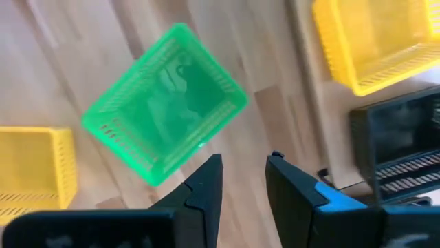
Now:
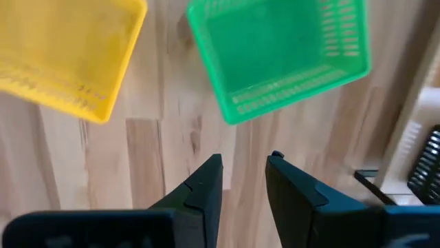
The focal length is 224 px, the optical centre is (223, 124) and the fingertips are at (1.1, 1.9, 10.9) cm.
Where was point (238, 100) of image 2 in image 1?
[169, 157]
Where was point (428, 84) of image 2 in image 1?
[318, 80]
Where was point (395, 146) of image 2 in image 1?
[324, 142]
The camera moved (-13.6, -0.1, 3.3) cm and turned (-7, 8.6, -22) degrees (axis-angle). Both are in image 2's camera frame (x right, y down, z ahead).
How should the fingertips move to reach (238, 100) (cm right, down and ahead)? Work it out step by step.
In image 1: (169, 157)
Lens distortion: small
Without the rotation = (169, 157) rotated by (7, -8.6, 22) degrees = (129, 101)
Disparity in x = 129 - 238 = -109 px
Pixels from centre = 129 - 223 = -94 px
Depth = (focal length * move right - pixels from centre * move ahead) / disparity = (224 * (-13.6) - (-94) * 3.3) / (-109) = (-3046.4 - (-310.2)) / (-109) = -2736.2 / (-109) = 25.1 cm
Right of the camera = (x - centre x) * depth / focal length = (238 - 223) * 25.1 / 224 = 1.7 cm
Down from the camera = (y - centre y) * depth / focal length = (100 - 124) * 25.1 / 224 = -2.7 cm
Offset = (right, down, depth) - fingertips = (1.7, -2.7, 25.1) - (1.1, 1.9, 10.9) = (0.6, -4.6, 14.2) cm
Would the fingertips close on that exact spot? no
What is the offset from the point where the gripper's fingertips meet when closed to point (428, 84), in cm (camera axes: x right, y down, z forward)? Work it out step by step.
In image 1: (318, 80)
Lens distortion: small
Without the rotation = (318, 80) rotated by (7, -8.6, 22) degrees = (297, 86)
Disparity in x = 297 - 428 = -131 px
Pixels from centre = 297 - 223 = 74 px
Depth = (focal length * move right - pixels from centre * move ahead) / disparity = (224 * (-13.6) - 74 * 3.3) / (-131) = (-3046.4 - 244.2) / (-131) = -3290.6 / (-131) = 25.1 cm
Right of the camera ~ 23.3 cm
Down from the camera ~ -4.6 cm
Offset = (right, down, depth) - fingertips = (23.3, -4.6, 25.1) - (1.1, 1.9, 10.9) = (22.2, -6.5, 14.2) cm
Would the fingertips close on that exact spot? no
